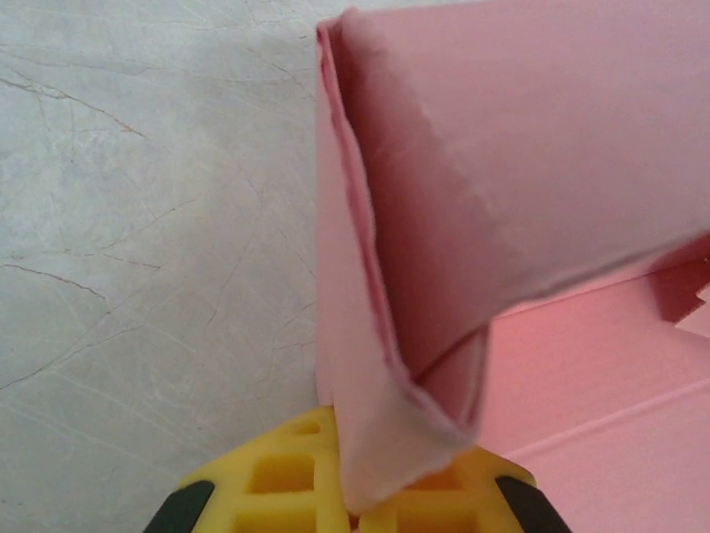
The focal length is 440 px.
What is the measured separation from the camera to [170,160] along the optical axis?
142 mm

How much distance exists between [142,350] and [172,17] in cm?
12.2

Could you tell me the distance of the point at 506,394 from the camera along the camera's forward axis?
5.26 inches

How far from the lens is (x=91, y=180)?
0.14 meters

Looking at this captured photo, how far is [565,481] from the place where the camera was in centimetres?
12.8

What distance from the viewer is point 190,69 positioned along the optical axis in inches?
6.06

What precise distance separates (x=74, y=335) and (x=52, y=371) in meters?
0.01

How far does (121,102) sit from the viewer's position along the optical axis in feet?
0.48

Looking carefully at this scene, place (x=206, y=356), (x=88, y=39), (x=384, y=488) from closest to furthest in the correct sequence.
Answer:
1. (x=384, y=488)
2. (x=206, y=356)
3. (x=88, y=39)

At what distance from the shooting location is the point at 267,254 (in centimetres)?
13.7

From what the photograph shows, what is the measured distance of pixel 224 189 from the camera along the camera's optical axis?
0.14 meters

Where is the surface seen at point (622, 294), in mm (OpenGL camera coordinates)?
(97, -9, -152)

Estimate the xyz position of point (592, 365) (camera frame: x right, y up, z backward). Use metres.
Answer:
(0.080, -0.032, -0.141)

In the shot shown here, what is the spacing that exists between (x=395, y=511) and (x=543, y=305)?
0.357ft

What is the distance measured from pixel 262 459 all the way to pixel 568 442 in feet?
0.34

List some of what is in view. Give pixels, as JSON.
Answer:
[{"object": "standing pink wall", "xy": [444, 221]}]

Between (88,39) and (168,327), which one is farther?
(88,39)

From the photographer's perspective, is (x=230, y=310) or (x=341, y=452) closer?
(x=341, y=452)
